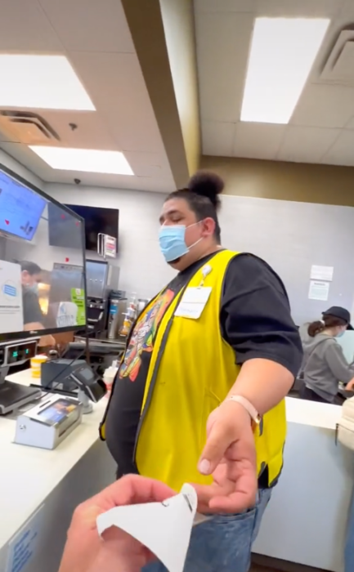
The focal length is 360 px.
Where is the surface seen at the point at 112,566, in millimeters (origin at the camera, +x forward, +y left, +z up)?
(338, 61, -265)

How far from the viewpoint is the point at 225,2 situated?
2.08m

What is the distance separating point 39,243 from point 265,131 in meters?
2.93

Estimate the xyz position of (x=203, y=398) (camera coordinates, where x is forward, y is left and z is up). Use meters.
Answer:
(0.83, -0.06, -0.26)

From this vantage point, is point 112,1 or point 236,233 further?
point 236,233

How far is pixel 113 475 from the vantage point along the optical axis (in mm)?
1301

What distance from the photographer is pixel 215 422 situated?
51 centimetres

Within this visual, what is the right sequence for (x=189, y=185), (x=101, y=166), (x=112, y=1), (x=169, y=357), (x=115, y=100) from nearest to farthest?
(x=169, y=357), (x=189, y=185), (x=112, y=1), (x=115, y=100), (x=101, y=166)

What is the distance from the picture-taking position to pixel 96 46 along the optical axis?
6.61 ft

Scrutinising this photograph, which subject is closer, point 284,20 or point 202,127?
point 284,20

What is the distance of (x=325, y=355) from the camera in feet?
9.41

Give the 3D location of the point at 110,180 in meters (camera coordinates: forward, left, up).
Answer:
(4.39, 0.81, 1.29)

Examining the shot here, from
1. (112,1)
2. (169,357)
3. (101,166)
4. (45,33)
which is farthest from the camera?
(101,166)

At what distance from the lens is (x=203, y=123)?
3473 millimetres

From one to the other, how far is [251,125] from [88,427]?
3.18 m

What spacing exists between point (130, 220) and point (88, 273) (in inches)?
37.6

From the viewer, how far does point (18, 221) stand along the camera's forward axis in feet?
3.68

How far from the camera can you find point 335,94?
9.12ft

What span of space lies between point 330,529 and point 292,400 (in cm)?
63

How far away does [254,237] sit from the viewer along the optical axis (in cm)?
415

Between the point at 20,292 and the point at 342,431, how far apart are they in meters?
1.41

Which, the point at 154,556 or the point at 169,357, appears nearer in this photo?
the point at 154,556

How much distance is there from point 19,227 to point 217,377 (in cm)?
77
